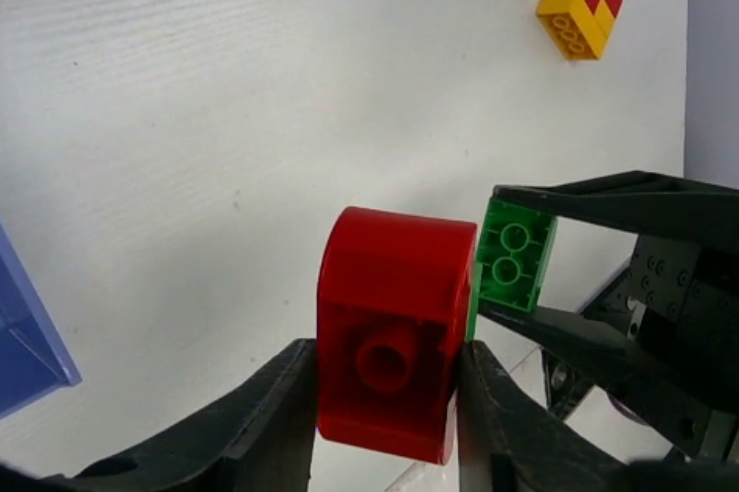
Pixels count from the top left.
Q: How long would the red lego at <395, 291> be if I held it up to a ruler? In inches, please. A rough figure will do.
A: About 2in.
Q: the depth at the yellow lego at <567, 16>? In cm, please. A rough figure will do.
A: About 46cm.
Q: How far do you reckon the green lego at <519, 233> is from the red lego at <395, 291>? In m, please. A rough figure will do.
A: About 0.16m.
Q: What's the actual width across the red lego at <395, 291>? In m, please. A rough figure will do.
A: About 0.03m.
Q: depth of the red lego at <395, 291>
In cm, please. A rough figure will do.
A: About 13cm.
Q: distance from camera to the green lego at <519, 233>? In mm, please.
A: About 277mm.
